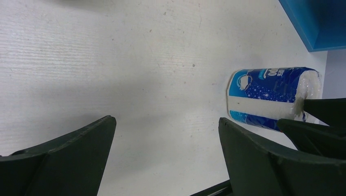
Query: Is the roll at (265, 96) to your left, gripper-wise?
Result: no
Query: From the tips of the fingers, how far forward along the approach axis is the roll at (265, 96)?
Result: It's 92 millimetres.
